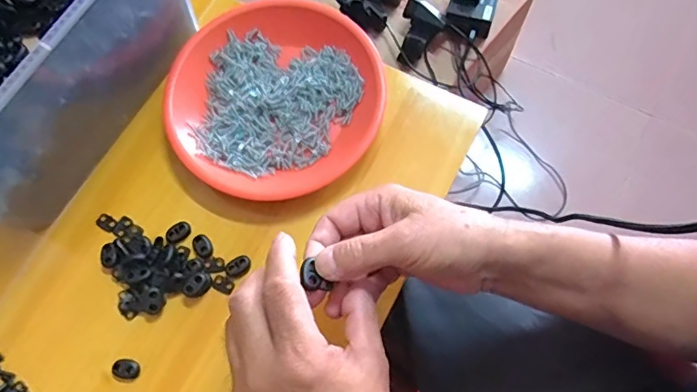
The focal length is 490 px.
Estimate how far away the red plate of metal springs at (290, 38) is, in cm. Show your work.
Endpoints: (163, 99), (386, 99)
Real span ≈ 20.2 cm
Apparent span = 386 - 163 = 223 px
Distance = focal length · real span / apparent span = 490 · 20.2 / 223 = 44.4 cm
